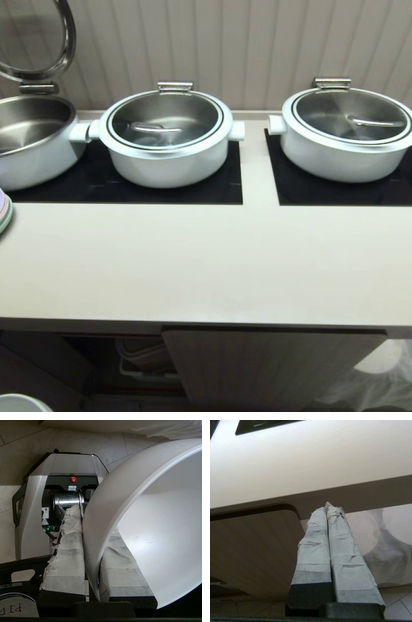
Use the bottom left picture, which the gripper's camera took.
[request] Measure the point at (30, 518) to the point at (69, 493), straight line. Report lengths in m. Tell me briefly.
[reply] approx 0.239 metres
[request] Quick one: depth of the point at (12, 443), in m? Tell me briefly.
[reply] Its depth is about 0.921 metres.
[request] Estimate depth: the point at (18, 460). Report lengths in m. Tell me briefly.
[reply] About 0.960 metres from the camera.
[request] How far is the point at (83, 469) away from the point at (12, 471), in m? Tell me briefly.
[reply] I get 0.412 metres.
